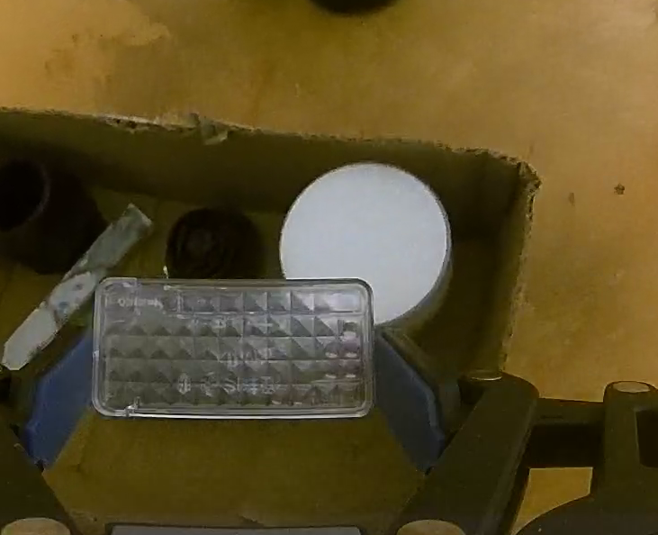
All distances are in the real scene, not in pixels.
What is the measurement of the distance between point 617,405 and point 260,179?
0.180 metres

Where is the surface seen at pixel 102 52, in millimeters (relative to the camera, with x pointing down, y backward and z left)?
(-115, -337, 122)

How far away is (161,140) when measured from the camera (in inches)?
9.21

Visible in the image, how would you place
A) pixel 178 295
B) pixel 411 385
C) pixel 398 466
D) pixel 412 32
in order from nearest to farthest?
1. pixel 411 385
2. pixel 178 295
3. pixel 398 466
4. pixel 412 32

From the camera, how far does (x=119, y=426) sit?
0.876ft

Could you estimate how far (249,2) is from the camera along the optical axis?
1.079 ft

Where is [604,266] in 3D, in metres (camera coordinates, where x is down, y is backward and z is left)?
(0.002, -0.257, -0.112)

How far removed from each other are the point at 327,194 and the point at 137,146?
0.080 m

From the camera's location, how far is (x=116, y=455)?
0.869ft

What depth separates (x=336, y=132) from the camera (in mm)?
297

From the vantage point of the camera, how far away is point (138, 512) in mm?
258

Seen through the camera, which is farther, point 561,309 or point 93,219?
point 93,219

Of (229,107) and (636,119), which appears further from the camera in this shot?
(229,107)

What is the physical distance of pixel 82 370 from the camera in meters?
0.118

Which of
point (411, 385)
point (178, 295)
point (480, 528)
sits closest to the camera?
point (480, 528)

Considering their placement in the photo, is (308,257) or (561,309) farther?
(561,309)

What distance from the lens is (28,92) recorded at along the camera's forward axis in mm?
339

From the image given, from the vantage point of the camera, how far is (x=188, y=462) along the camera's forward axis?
260 millimetres

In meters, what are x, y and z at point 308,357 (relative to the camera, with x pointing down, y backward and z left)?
(0.019, -0.143, 0.004)

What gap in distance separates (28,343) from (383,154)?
6.98 inches

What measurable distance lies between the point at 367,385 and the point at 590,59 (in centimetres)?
21.7

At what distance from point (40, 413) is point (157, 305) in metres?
0.048

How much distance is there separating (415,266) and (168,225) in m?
0.129
